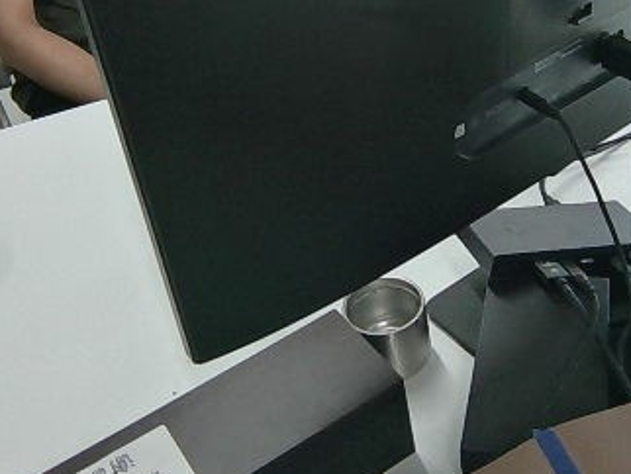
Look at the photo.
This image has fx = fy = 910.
Along the camera's viewing axis, the spot at pixel (106,26) is 14.1 inches out.
Relative to the camera, the spot at pixel (539,406) sits at a depth of 21.6 inches.
Depth comparison of the spot at pixel (357,467) and the spot at pixel (85,98): the farther is the spot at pixel (85,98).
Seen from the camera, the spot at pixel (543,44) lies at a depth of 19.6 inches.
The depth of the spot at pixel (428,312) is 26.4 inches.
From the viewpoint of this photo, the spot at pixel (624,286) is 24.4 inches away.
